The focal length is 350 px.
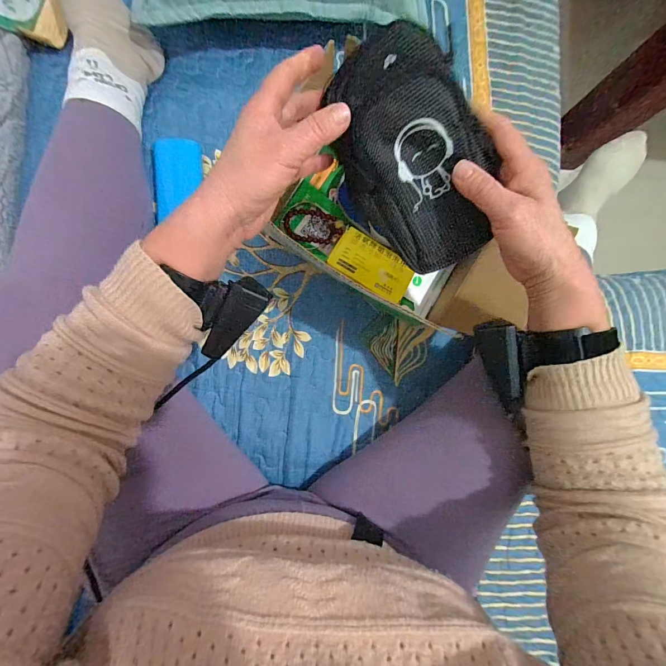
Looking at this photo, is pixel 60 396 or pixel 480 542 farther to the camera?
pixel 480 542

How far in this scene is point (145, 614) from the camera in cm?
18.1

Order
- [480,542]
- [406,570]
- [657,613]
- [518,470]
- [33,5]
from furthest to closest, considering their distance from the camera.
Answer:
[33,5]
[480,542]
[518,470]
[406,570]
[657,613]

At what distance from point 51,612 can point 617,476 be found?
36.5cm

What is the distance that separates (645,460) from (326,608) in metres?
0.258

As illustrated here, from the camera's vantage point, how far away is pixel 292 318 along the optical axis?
469 millimetres

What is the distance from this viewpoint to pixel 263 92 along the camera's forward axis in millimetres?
251

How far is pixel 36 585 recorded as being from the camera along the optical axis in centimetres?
16.2

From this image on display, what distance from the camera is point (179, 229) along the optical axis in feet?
0.778

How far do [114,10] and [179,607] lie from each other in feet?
1.991

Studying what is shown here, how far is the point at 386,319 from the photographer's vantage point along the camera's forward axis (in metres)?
0.483

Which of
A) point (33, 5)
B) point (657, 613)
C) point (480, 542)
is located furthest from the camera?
point (33, 5)

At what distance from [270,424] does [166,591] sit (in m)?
0.261

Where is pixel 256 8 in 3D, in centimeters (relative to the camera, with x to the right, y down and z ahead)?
(-9.4, -39.6, 42.3)

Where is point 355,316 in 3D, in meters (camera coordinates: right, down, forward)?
(0.030, -0.023, 0.477)

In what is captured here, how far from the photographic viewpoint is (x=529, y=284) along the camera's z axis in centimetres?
30.0

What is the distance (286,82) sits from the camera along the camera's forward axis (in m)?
0.258

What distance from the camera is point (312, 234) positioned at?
46.8 cm

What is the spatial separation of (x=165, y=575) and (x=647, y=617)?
282 millimetres

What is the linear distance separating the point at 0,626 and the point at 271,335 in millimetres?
348

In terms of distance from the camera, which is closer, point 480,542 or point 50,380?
point 50,380

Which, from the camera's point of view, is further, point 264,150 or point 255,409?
point 255,409

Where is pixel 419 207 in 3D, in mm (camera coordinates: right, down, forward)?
(76, -111, 306)
